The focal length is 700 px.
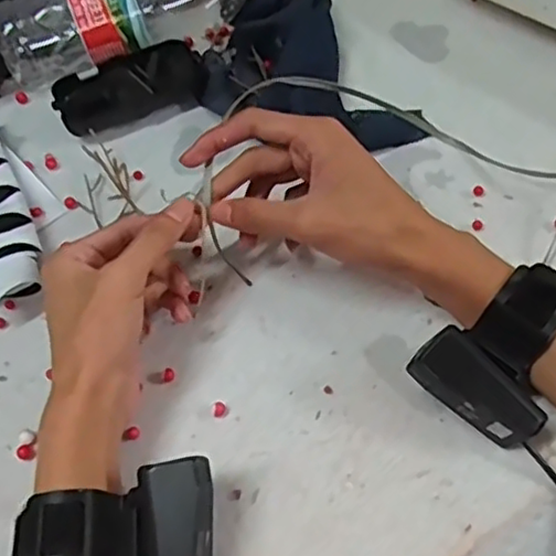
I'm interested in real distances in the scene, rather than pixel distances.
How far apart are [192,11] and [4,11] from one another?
14.2cm

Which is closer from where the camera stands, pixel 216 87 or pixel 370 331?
pixel 370 331

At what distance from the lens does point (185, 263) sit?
454 millimetres

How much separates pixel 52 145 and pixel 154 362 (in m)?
0.205

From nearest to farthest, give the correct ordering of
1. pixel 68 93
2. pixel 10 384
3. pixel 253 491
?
pixel 253 491 → pixel 10 384 → pixel 68 93

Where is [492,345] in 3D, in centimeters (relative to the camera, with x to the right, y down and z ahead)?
(11.4, 3.6, 36.8)

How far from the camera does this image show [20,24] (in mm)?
516

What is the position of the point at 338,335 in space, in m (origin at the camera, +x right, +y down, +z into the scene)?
(0.037, 0.035, 0.426)

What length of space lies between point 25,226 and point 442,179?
0.926 feet

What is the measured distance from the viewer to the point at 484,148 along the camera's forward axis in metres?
0.498

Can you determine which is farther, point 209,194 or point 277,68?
point 277,68

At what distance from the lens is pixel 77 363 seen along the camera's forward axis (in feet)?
1.165

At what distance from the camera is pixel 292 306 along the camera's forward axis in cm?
44.0

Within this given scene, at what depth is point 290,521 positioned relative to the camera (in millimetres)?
367

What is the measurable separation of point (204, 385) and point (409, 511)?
0.444 ft

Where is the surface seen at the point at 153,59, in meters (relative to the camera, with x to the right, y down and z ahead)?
(-0.094, -0.167, 0.536)

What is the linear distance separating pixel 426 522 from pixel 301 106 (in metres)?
0.304

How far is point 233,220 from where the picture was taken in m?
0.401

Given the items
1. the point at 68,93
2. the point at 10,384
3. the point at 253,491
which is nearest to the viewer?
the point at 253,491

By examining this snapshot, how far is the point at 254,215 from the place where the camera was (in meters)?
0.387

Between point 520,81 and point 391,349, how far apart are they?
0.823 feet

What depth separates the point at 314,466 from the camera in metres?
0.381

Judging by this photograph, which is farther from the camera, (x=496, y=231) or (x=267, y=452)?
(x=496, y=231)
